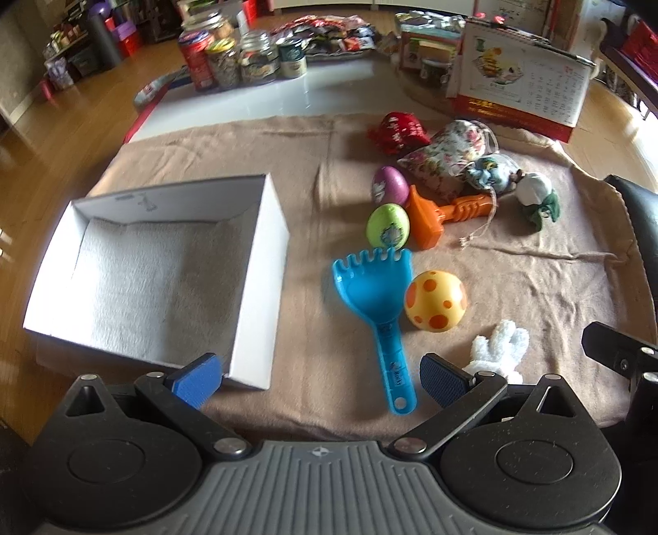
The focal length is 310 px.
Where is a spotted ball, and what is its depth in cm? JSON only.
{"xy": [435, 298], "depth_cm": 27.6}
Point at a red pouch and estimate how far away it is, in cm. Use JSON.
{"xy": [401, 132], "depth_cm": 39.8}
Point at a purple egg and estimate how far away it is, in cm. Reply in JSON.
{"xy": [389, 184], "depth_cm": 34.9}
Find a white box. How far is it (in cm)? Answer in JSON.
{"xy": [161, 275], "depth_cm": 34.8}
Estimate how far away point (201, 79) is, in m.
0.57
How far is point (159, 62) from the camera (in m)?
1.50
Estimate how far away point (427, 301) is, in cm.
28.0
